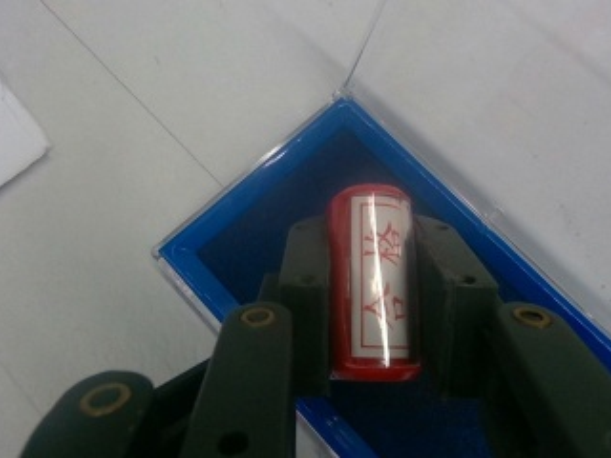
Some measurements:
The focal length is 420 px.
Q1. Find the difference in distance from the camera, the blue ink pad tray at [243, 224] versus the red cylindrical stamp at [371, 277].
(a) 9.8 centimetres
(b) 4.9 centimetres
(c) 2.5 centimetres
A1. (b)

Q2. Estimate the distance between the camera and the surface at [283, 42].
(a) 29.9 centimetres
(b) 17.1 centimetres
(c) 9.7 centimetres
(d) 52.4 centimetres
A2. (b)

Q3. The surface at [506, 62] is how far from the camera?
(a) 16.6 centimetres
(b) 28.1 centimetres
A3. (a)

Q4. Are the camera and the surface at [550, 121] less than 9.5 centimetres apart?
(a) Yes
(b) No
A4. (b)

Q5. Could you estimate how far the surface at [96, 216] is from the camera?
(a) 22.2 centimetres
(b) 15.2 centimetres
(c) 7.2 centimetres
(d) 10.4 centimetres
A5. (b)

